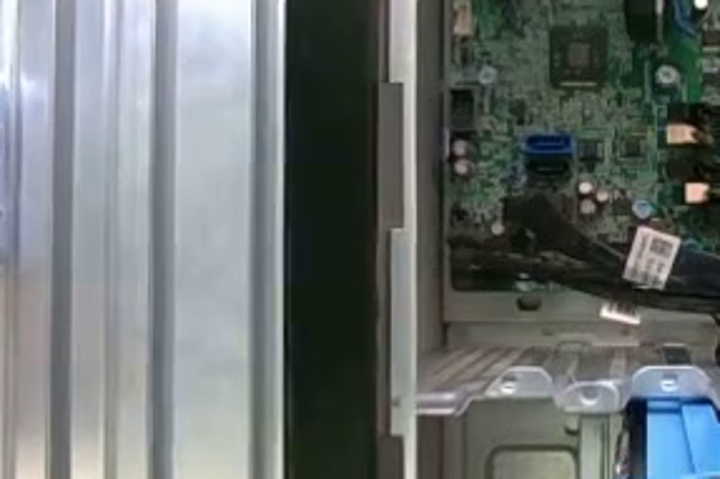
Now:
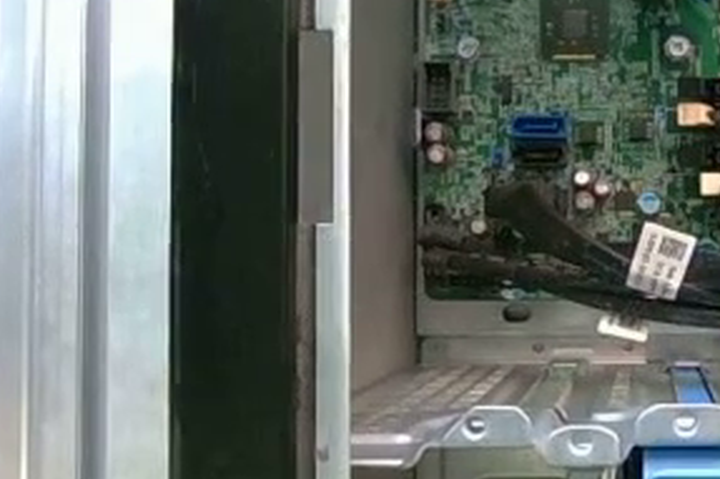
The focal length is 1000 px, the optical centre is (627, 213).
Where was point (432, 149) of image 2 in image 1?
[458, 162]
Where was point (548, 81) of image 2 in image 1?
[556, 104]
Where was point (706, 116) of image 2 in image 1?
[690, 135]
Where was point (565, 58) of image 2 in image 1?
[571, 85]
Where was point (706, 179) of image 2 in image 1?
[690, 188]
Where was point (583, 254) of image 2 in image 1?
[587, 252]
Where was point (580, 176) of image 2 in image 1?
[584, 186]
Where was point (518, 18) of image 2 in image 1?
[529, 51]
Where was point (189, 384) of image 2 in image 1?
[298, 349]
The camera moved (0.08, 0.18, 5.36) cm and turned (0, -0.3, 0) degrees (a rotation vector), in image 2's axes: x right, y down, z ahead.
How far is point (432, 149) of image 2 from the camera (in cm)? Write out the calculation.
In image 1: (458, 162)
Lens distortion: small
Corrected for the turn = (458, 162) rotated by (0, 0.3, 0) degrees = (463, 162)
Disparity in x = 463 - 432 = 31 px
Pixels from centre = 463 - 627 = -164 px
Depth = (focal length * move right - pixels from centre * move ahead) / disparity = (1000 * 0.08 - (-164) * 5.36) / 31 = (80 - (-879.04)) / 31 = 959.04 / 31 = 30.9 cm
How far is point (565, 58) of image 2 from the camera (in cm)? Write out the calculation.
In image 1: (571, 85)
Lens distortion: small
Corrected for the turn = (571, 85) rotated by (0, 0.3, 0) degrees = (576, 85)
Disparity in y = 85 - 58 = 27 px
Pixels from centre = 85 - 213 = -128 px
Depth = (focal length * move down - pixels from centre * move ahead) / disparity = (1000 * 0.18 - (-128) * 5.36) / 27 = (180 - (-686.08)) / 27 = 866.08 / 27 = 32.1 cm
